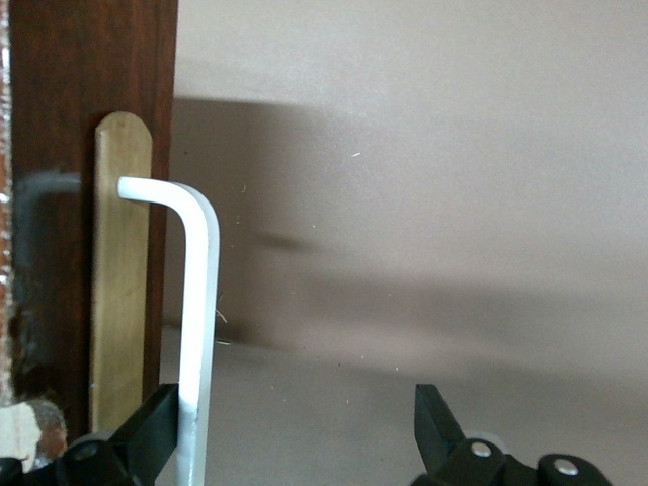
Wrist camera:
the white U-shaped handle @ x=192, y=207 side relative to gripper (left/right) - left
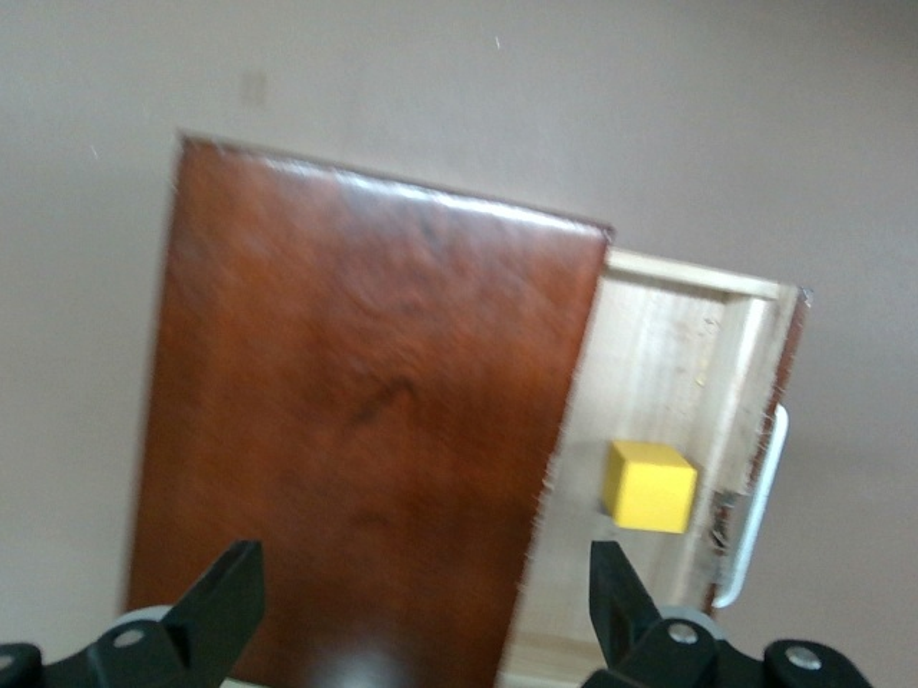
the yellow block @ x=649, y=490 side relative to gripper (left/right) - right
